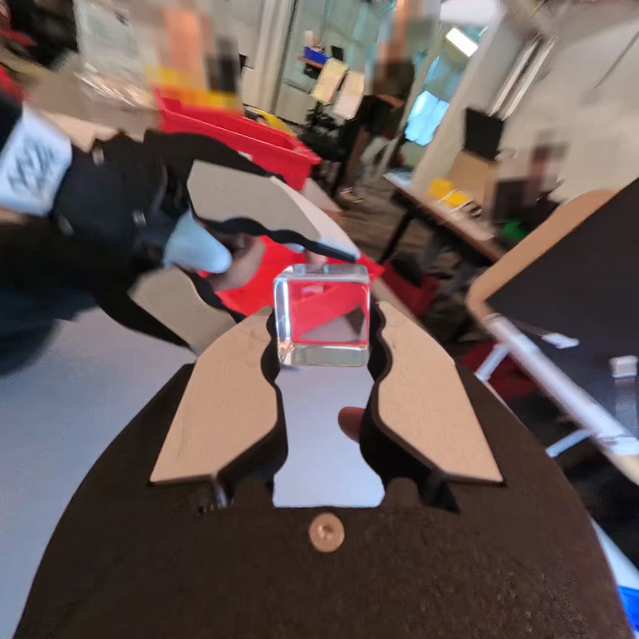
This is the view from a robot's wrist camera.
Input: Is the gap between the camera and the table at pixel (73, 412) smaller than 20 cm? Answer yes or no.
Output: no
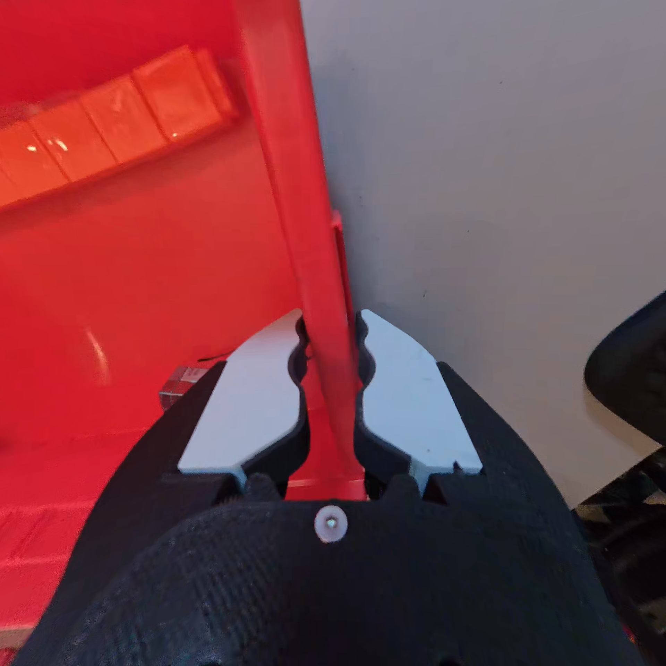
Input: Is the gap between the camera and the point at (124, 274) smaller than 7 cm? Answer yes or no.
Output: no
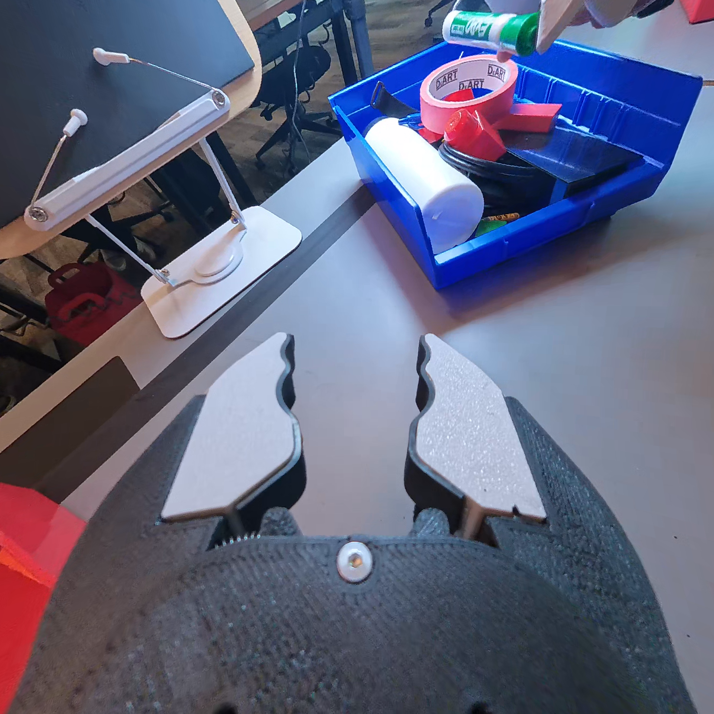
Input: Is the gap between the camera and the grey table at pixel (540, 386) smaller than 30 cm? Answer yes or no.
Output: yes
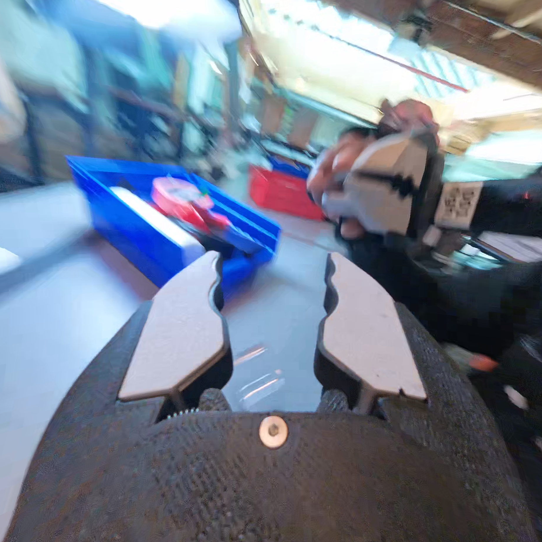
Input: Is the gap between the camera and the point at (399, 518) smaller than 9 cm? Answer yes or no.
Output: yes
